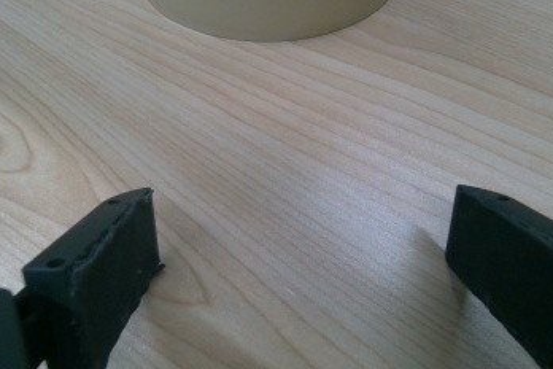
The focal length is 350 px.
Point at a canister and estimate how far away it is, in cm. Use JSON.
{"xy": [270, 11], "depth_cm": 13.2}
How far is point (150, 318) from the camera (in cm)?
9.3
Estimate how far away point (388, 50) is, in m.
0.14
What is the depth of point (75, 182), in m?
0.11
